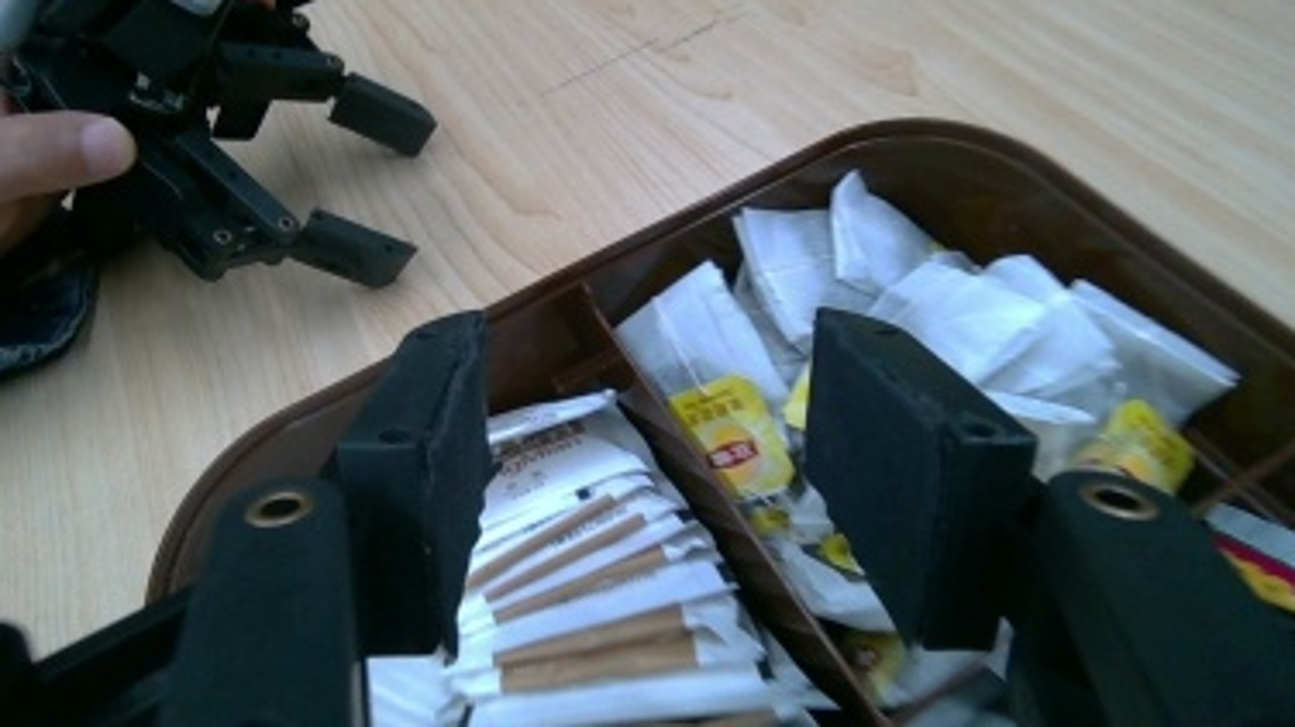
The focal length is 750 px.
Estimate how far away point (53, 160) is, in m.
0.217
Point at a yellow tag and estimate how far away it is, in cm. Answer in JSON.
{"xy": [721, 408], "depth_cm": 20.0}
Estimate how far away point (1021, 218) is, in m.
0.211
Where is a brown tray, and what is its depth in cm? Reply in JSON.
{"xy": [983, 191], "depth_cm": 21.8}
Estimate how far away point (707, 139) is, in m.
0.314
